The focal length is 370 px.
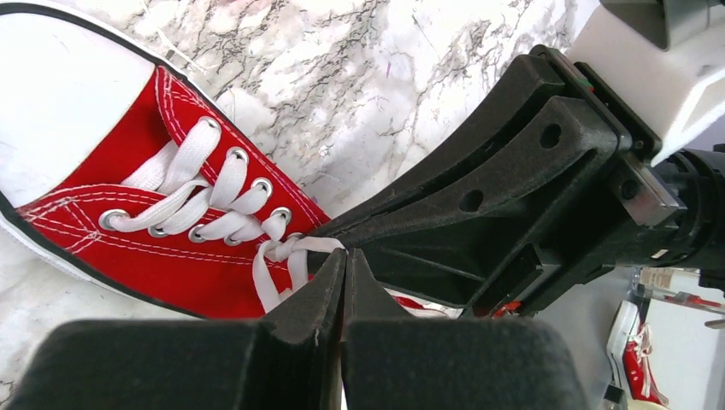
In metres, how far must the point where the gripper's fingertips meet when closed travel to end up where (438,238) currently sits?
0.04

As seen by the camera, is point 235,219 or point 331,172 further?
point 331,172

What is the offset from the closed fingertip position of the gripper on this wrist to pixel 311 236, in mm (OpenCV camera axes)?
(-17, -7, 17)

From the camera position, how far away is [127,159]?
0.438 ft

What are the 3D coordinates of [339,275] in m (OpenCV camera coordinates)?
(-0.008, 0.020, 0.113)

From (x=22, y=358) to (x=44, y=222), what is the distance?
0.227ft

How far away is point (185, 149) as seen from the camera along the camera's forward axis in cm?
13.7

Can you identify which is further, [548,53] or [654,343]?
[654,343]

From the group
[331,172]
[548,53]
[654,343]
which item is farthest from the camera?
[654,343]

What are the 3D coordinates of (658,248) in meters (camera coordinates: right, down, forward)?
(0.117, 0.016, 0.147)

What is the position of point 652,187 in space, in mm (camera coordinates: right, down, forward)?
(80, -6, 103)

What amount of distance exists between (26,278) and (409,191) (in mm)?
159

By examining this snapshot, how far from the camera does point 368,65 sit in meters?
0.26

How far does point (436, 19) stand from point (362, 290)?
27.5cm

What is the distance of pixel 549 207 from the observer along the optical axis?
0.12 metres

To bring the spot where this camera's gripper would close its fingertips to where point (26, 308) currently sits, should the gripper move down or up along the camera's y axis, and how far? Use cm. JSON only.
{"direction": "down", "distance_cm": 2.2}

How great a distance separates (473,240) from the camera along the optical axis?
158 mm

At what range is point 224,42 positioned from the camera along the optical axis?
0.630ft

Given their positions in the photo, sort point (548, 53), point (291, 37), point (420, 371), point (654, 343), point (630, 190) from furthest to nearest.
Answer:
point (654, 343), point (291, 37), point (548, 53), point (630, 190), point (420, 371)

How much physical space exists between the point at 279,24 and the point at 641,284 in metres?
0.84

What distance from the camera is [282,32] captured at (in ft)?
0.70

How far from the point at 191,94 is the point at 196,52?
0.05 meters

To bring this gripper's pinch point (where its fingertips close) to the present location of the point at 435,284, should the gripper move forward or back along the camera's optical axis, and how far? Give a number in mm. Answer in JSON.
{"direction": "forward", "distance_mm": 22}

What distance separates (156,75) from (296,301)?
0.341 feet

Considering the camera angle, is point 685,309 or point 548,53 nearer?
point 548,53

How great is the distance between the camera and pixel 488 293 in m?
0.16

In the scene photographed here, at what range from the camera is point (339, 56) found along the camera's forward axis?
0.788 ft
